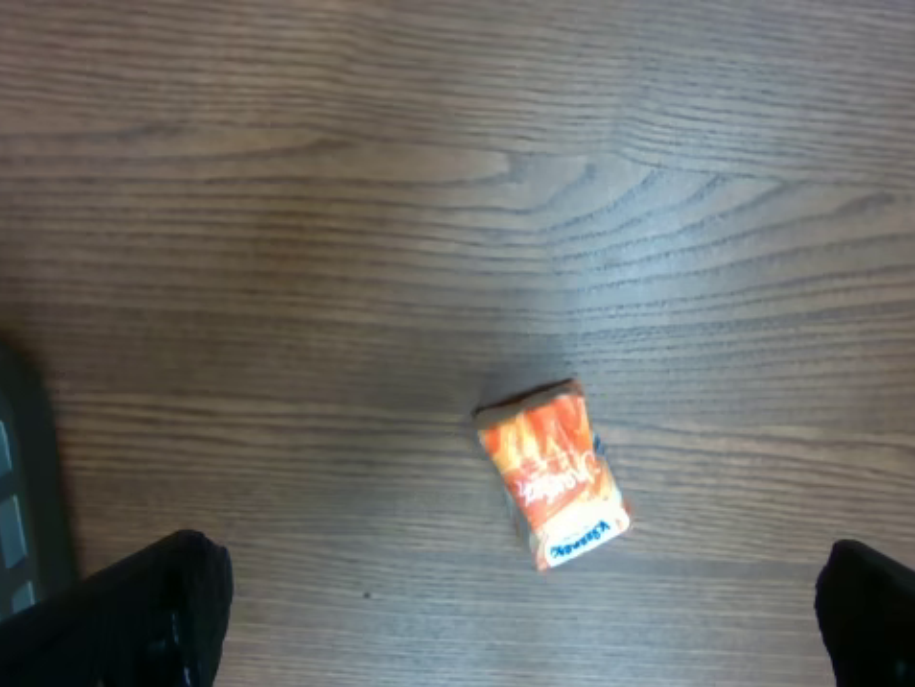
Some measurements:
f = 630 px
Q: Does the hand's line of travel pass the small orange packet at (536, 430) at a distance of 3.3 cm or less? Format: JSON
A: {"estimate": false}
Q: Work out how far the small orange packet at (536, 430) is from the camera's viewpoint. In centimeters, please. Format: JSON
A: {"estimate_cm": 27.5}
